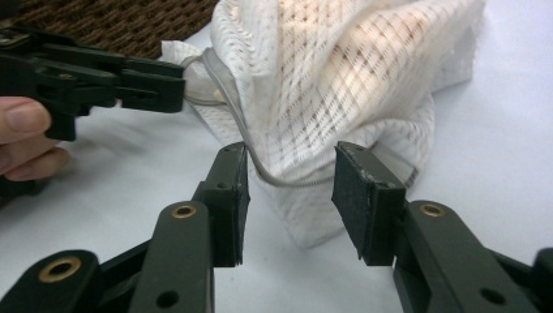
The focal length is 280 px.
Operator: From where this photo was taken, how far away is point (17, 129)? Report lengths in inches. Tell me briefly.
Robot: Looks like 5.9 inches.
Operator: I wonder if point (89, 202) is further away from the camera than point (74, 91). (Y/N)
Robot: Y.
Operator: In this photo, does point (489, 112) lie less than 3.3 inches from the point the shot was taken from? (Y/N)
Robot: N.
Operator: Answer this for the image: point (411, 181) closer to the camera than point (121, 251)? (Y/N)
Robot: Y.
Operator: Depth reading at point (494, 209)? Report lengths in inches. Tell me briefly.
Robot: Roughly 5.4 inches from the viewpoint.
Operator: Calculate the distance from point (74, 91) to point (489, 112). Report lengths in inches. Tell me briefly.
Robot: Looks like 9.9 inches.
Operator: Length of the straight line joining point (89, 202) and point (121, 251)? Report lengths in inches. Answer in a sentence.
Robot: The distance is about 2.3 inches.
